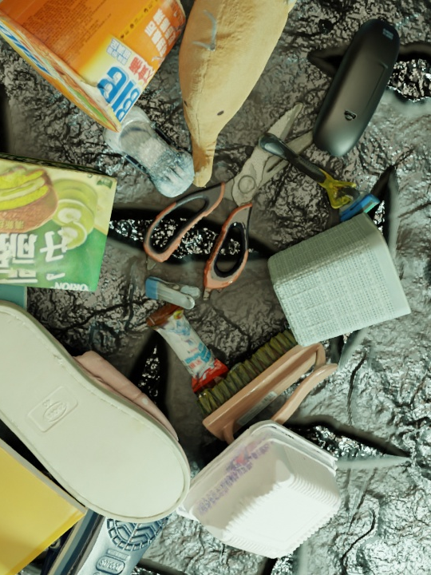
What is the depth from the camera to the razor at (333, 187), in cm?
72.6
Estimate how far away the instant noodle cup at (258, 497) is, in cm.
75.5
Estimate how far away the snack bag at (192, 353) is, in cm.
76.8
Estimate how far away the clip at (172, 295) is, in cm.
75.0
